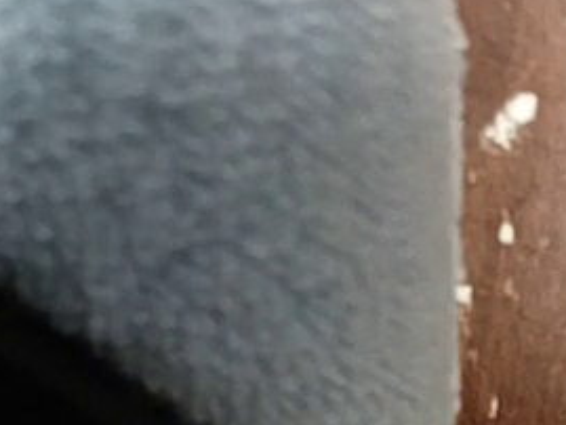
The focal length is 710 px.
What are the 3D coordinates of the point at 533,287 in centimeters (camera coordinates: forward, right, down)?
(8.4, 3.1, 0.9)

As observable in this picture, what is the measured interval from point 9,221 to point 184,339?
1.5 centimetres

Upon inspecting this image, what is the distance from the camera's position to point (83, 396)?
44 millimetres

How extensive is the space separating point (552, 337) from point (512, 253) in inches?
0.47

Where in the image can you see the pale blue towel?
(177,198)

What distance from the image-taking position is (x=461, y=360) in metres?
0.088

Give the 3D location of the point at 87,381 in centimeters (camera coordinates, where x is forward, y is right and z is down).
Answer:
(4.5, -1.3, 1.1)

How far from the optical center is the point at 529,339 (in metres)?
0.085

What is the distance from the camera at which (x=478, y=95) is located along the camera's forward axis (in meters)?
0.082

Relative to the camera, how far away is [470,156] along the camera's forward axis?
0.084 m

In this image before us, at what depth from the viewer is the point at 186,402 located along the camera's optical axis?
5.1 centimetres

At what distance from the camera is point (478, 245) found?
8.5 cm

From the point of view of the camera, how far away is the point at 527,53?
0.262 feet
